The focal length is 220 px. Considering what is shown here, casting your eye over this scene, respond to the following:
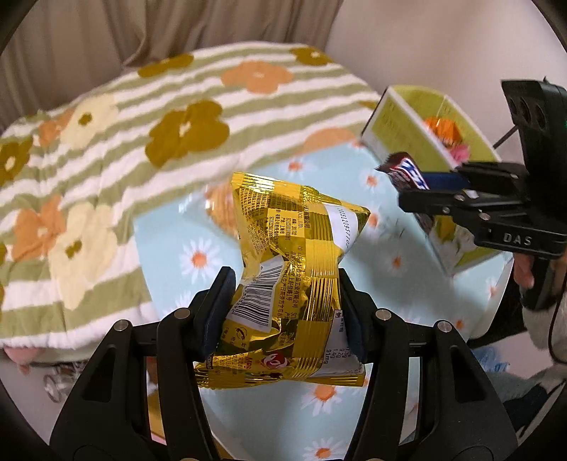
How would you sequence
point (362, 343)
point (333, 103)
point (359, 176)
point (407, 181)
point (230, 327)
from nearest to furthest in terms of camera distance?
point (362, 343) < point (230, 327) < point (407, 181) < point (359, 176) < point (333, 103)

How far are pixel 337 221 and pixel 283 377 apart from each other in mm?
85

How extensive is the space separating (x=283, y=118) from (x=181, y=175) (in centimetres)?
37.5

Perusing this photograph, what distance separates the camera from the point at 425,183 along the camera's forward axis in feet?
0.516

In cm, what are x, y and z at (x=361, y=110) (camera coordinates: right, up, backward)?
(30.1, 41.8, -73.5)

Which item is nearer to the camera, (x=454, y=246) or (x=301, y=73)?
(x=454, y=246)

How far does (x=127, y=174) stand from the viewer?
0.471 meters

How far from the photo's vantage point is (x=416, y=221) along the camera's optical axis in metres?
0.330

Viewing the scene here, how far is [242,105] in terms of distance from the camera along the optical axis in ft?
2.187

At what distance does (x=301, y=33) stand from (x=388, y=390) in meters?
1.494

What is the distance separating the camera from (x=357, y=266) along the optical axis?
0.279 m

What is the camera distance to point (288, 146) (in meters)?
0.599

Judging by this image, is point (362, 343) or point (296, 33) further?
point (296, 33)

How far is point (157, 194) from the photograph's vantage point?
0.450m

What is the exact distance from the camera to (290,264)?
0.312ft

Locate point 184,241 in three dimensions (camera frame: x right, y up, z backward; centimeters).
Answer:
(-12.5, -2.9, -25.4)

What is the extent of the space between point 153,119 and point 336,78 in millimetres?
807
